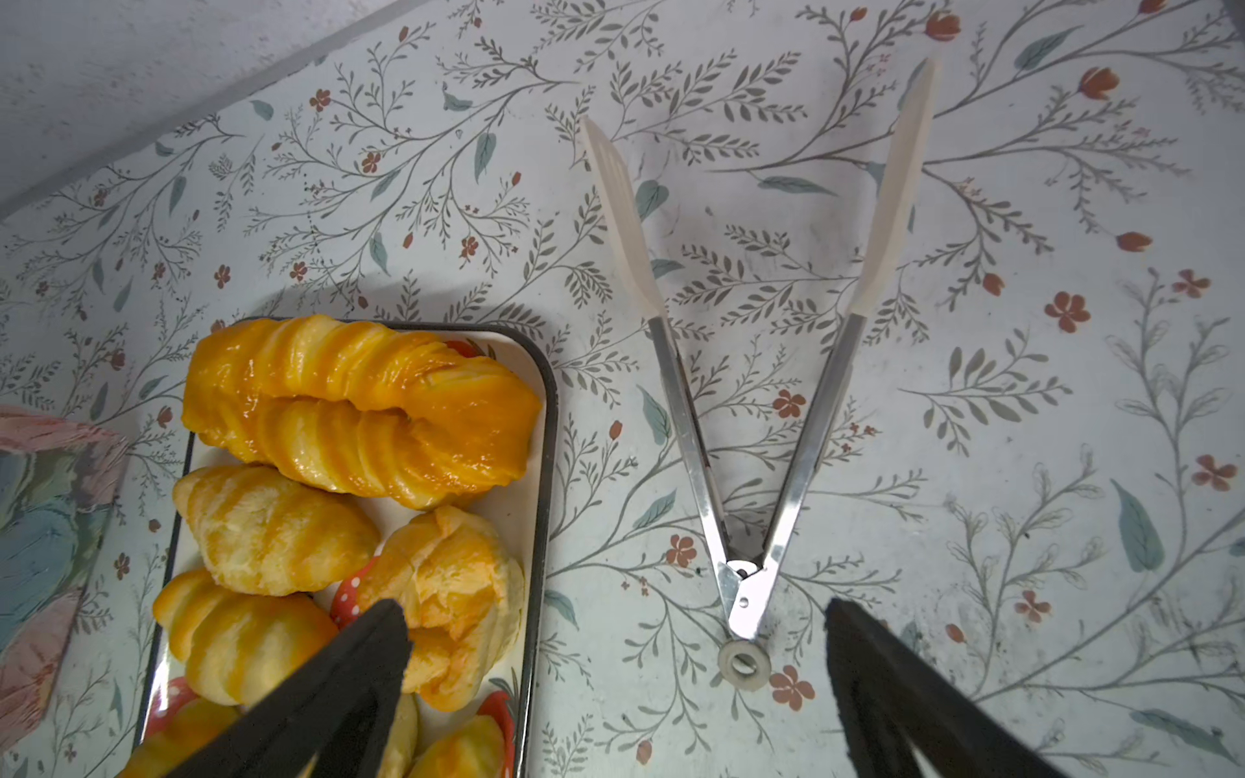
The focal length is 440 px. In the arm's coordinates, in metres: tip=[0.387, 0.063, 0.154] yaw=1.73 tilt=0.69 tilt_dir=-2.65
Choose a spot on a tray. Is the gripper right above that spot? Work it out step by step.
Tray: pixel (512, 506)
Spot straight below the gripper: (689, 535)
Error right in the image ≈ -0.101 m
Error up in the image ≈ 0.010 m
Image right, in the arm's axes = (cos(yaw), sin(yaw)) = (cos(1.73), sin(1.73)) = (-0.159, 0.987)
Image up, in the arm's axes = (-sin(yaw), cos(yaw)) = (-0.987, -0.159)
Move = error right * image right + error up * image up = -0.101 * (-0.159, 0.987) + 0.010 * (-0.987, -0.159) = (0.006, -0.101) m
New position = tip + move = (0.387, 0.063) + (0.006, -0.101) = (0.393, -0.038) m
Distance to move = sqrt(0.006^2 + (-0.101)^2) = 0.101 m
Lined up (within 0.02 m)? 0.101 >= 0.02, so no
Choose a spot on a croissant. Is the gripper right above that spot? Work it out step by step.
Croissant: pixel (283, 539)
Spot straight below the gripper: (689, 535)
Error right in the image ≈ -0.220 m
Error up in the image ≈ -0.007 m
Image right, in the arm's axes = (cos(yaw), sin(yaw)) = (cos(1.73), sin(1.73)) = (-0.159, 0.987)
Image up, in the arm's axes = (-sin(yaw), cos(yaw)) = (-0.987, -0.159)
Move = error right * image right + error up * image up = -0.220 * (-0.159, 0.987) + (-0.007) * (-0.987, -0.159) = (0.042, -0.216) m
New position = tip + move = (0.387, 0.063) + (0.042, -0.216) = (0.429, -0.153) m
Distance to move = sqrt(0.042^2 + (-0.216)^2) = 0.220 m
Lined up (within 0.02 m)? 0.220 >= 0.02, so no
